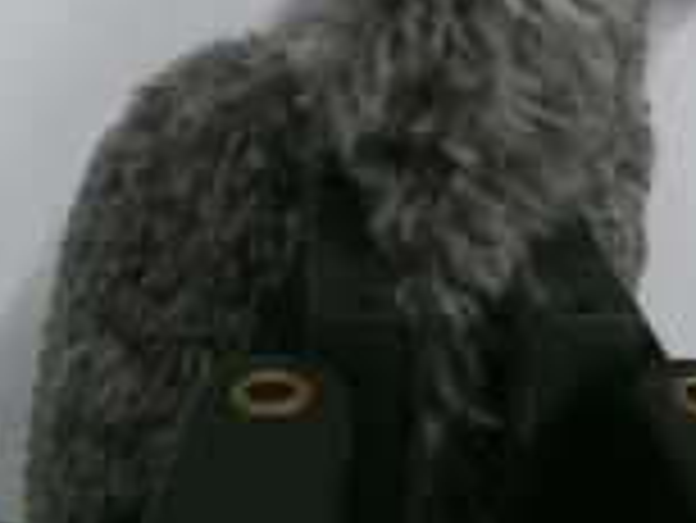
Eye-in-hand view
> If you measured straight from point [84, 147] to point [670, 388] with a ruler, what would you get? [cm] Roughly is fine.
17 centimetres
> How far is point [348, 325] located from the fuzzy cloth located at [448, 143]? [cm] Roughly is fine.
2 centimetres
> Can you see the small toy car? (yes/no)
No
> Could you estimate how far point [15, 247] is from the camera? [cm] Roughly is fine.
21 centimetres
